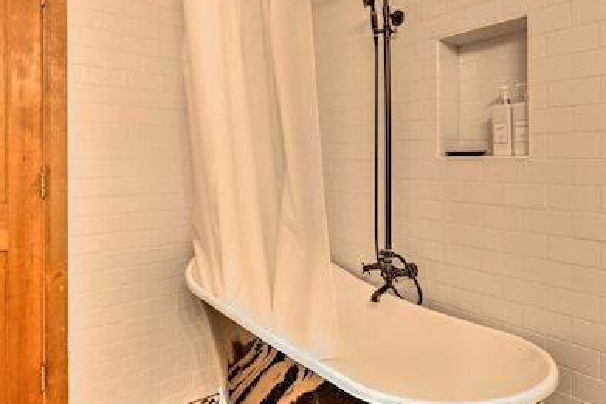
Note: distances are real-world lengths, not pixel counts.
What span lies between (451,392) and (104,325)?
1.53m

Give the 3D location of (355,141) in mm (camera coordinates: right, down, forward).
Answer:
(255, -290, 2247)

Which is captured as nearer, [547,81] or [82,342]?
[547,81]

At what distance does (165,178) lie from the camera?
2.38m

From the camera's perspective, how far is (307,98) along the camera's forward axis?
6.02 feet

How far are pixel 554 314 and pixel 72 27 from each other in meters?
2.17

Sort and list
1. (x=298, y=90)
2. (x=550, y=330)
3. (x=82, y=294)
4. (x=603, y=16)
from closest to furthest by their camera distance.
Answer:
(x=603, y=16) → (x=550, y=330) → (x=298, y=90) → (x=82, y=294)

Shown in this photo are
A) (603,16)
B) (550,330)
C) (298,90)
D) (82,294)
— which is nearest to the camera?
(603,16)

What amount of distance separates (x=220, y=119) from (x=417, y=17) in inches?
35.1

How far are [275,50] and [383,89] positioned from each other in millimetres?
526

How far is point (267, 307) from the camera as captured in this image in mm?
1831

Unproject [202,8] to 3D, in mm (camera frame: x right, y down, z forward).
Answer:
(-375, -732, 1789)

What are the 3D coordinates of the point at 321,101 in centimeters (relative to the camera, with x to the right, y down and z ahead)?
(10, -52, 243)

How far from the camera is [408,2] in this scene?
1.90 m

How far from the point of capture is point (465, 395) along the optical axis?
1.54m

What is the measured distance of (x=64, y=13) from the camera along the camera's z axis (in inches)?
80.5

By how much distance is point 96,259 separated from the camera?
2223 mm

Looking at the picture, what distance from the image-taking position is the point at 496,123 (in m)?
1.65

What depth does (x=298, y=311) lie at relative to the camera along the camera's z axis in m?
1.79

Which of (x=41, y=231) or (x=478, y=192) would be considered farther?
(x=41, y=231)

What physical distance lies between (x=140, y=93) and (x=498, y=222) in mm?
1674

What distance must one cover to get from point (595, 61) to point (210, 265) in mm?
1527

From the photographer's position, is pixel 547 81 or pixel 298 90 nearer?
pixel 547 81
